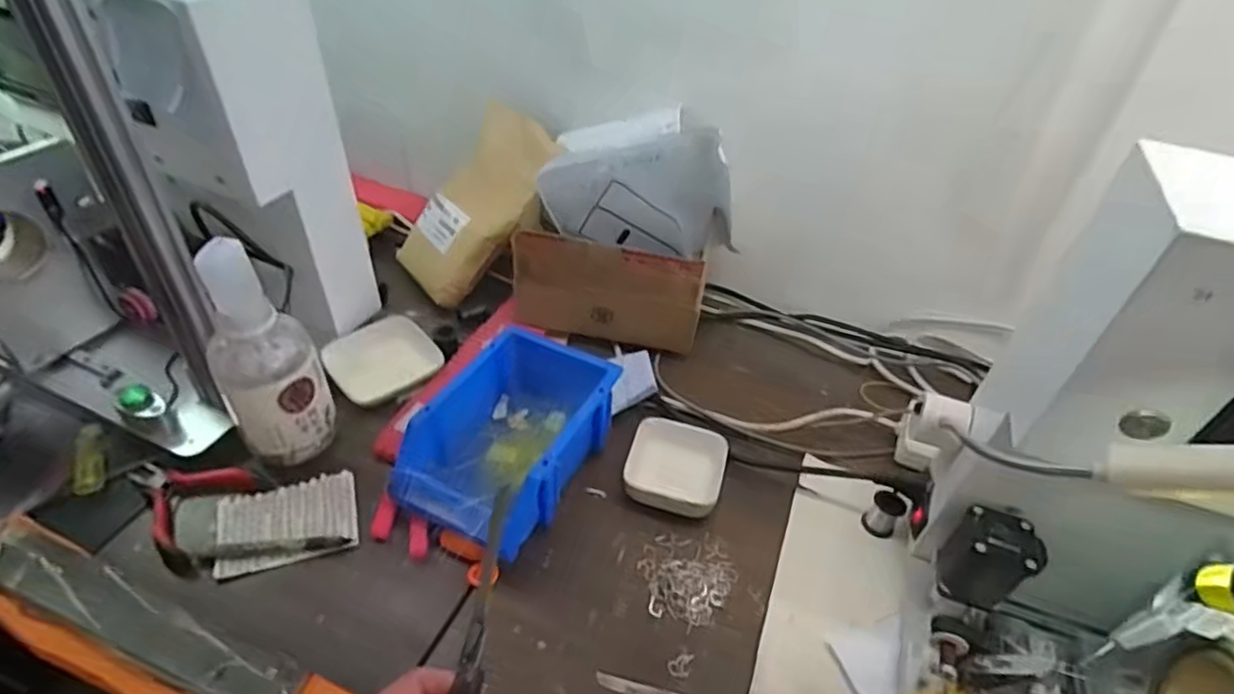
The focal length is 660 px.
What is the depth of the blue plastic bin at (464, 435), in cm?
56.3
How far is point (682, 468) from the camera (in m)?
0.557
